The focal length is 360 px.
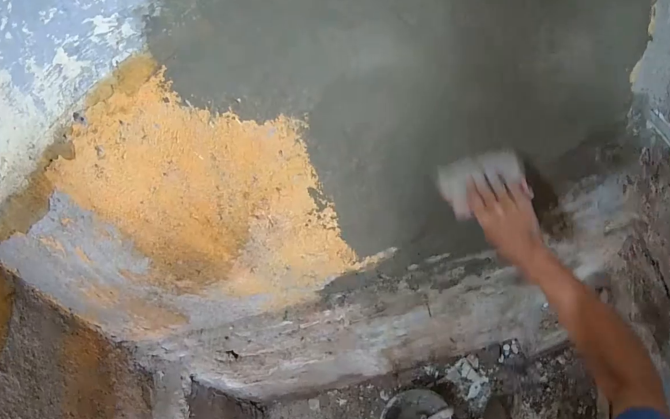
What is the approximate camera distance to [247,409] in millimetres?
1390

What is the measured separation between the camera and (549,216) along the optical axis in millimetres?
778

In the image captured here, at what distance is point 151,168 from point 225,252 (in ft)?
0.88

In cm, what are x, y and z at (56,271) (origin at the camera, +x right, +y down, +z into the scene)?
(-74.7, 12.5, 72.0)

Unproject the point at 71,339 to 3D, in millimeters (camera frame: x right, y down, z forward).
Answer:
(-820, 349, 813)

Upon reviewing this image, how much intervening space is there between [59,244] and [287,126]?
0.61m

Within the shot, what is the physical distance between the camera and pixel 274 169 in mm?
615

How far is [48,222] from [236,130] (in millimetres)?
502

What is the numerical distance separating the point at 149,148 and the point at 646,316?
134.3 cm

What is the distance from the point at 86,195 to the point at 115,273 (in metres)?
0.27

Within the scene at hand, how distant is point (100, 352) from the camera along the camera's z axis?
91.3 cm

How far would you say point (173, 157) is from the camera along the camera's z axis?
1.848 ft

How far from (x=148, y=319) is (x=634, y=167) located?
4.747 ft

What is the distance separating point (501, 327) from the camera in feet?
3.86

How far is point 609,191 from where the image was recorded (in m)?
0.74

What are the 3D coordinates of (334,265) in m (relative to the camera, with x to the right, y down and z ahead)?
(-0.001, 0.133, 0.843)

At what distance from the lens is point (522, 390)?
3.838ft

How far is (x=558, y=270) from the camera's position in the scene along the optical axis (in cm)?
40.7
